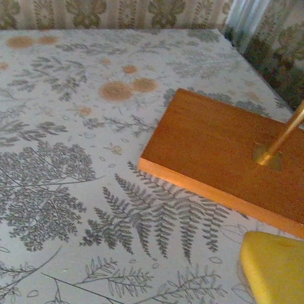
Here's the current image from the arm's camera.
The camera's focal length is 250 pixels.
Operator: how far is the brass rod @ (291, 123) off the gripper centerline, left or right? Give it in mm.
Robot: Close to 143 mm right.
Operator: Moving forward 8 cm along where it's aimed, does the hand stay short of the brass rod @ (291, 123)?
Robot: yes
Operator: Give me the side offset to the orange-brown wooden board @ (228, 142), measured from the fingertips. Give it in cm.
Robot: Probably 11.3 cm right.
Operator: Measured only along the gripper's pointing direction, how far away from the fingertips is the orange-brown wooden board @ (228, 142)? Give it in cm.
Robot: Approximately 15.6 cm.
